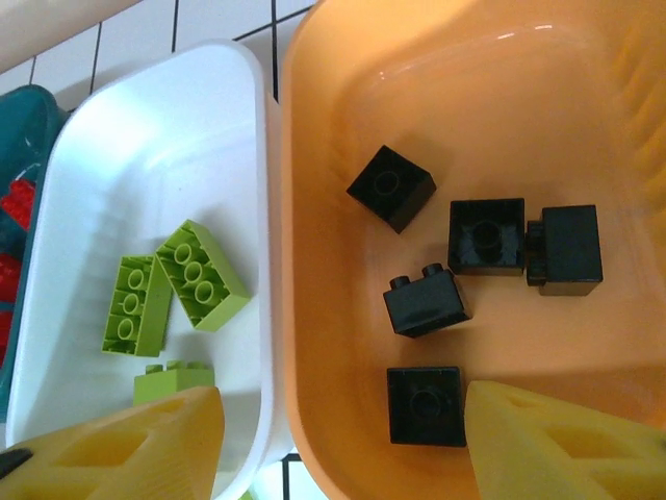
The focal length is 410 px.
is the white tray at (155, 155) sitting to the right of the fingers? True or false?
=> false
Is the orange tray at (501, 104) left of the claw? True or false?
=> false
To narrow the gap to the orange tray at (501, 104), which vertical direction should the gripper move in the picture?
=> up
